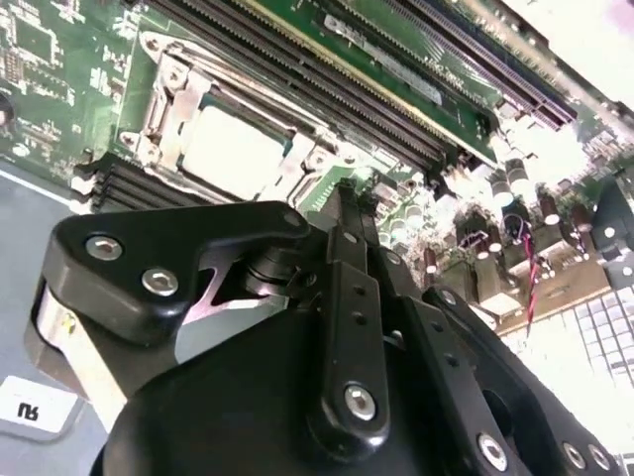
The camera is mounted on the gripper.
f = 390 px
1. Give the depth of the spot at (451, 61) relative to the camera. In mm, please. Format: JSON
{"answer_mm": 141}
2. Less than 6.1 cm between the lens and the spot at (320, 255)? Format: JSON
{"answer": false}
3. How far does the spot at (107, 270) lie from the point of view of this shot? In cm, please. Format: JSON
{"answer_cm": 6.9}
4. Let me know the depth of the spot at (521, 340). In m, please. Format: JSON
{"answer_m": 0.196}
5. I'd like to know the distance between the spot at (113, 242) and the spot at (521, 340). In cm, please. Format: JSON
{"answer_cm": 19.4}
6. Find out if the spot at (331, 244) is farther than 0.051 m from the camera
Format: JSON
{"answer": true}
